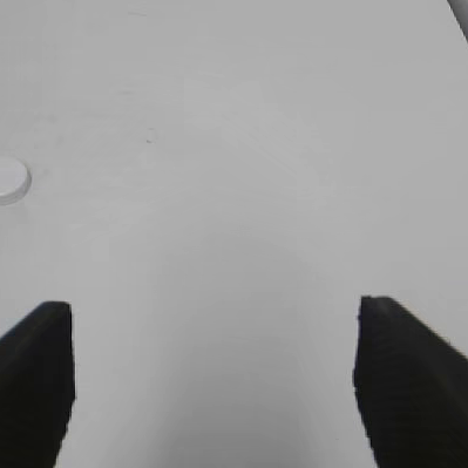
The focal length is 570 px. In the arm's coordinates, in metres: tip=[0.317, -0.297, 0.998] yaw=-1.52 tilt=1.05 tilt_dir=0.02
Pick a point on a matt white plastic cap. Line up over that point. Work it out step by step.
Matt white plastic cap: pixel (1, 177)
Spot straight below the gripper: below the image
Gap right in the image ≈ -0.144 m
Gap up in the image ≈ 0.234 m
Image right, in the arm's axes = (cos(yaw), sin(yaw)) = (cos(-1.52), sin(-1.52)) = (0.051, -0.999)
Image up, in the arm's axes = (-sin(yaw), cos(yaw)) = (0.999, 0.051)
Move = gap right × image right + gap up × image up = -0.144 × (0.051, -0.999) + 0.234 × (0.999, 0.051) = (0.226, 0.156) m
Target = tip + move = (0.317, -0.297) + (0.226, 0.156) = (0.543, -0.141) m
Length of the move = √(0.226² + 0.156²) = 0.275 m
Lined up before the move (within 0.02 m)? 0.275 ≥ 0.02, so no
